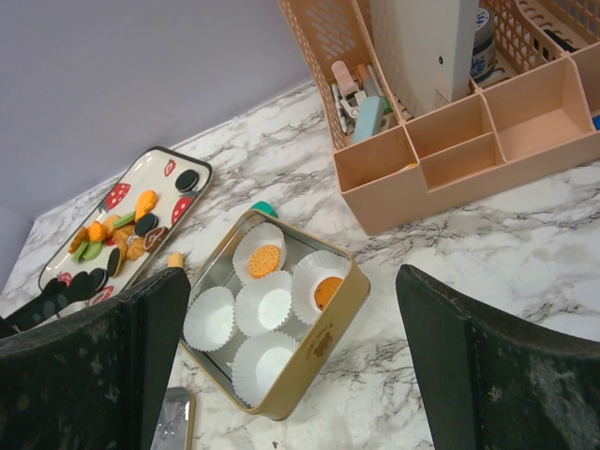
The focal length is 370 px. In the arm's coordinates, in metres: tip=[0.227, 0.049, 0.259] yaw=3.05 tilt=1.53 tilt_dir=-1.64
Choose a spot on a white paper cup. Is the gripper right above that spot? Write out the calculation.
White paper cup: at (261, 358)
Going straight down, the gripper lands at: (419, 400)
Offset right in the image ≈ -0.161 m
Offset up in the image ≈ 0.058 m
Image right, in the arm's axes = (cos(yaw), sin(yaw)) = (cos(3.05), sin(3.05)) = (-0.996, 0.091)
Image up, in the arm's axes = (-sin(yaw), cos(yaw)) = (-0.091, -0.996)
Move = offset right · image right + offset up · image up = -0.161 · (-0.996, 0.091) + 0.058 · (-0.091, -0.996) = (0.155, -0.072) m
Target = tip + move = (0.227, 0.049) + (0.155, -0.072) = (0.382, -0.023) m
Distance to move = √(0.155² + (-0.072)²) = 0.171 m
Lined up (within 0.02 m)? 0.171 ≥ 0.02, so no
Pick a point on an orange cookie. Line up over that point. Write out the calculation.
Orange cookie: at (263, 262)
Going straight down, the gripper lands at: (419, 400)
Offset right in the image ≈ -0.156 m
Offset up in the image ≈ 0.172 m
Image right, in the arm's axes = (cos(yaw), sin(yaw)) = (cos(3.05), sin(3.05)) = (-0.996, 0.091)
Image up, in the arm's axes = (-sin(yaw), cos(yaw)) = (-0.091, -0.996)
Move = offset right · image right + offset up · image up = -0.156 · (-0.996, 0.091) + 0.172 · (-0.091, -0.996) = (0.140, -0.186) m
Target = tip + move = (0.227, 0.049) + (0.140, -0.186) = (0.367, -0.137) m
Distance to move = √(0.140² + (-0.186)²) = 0.233 m
Lined up before the move (within 0.02 m)? 0.233 ≥ 0.02, so no
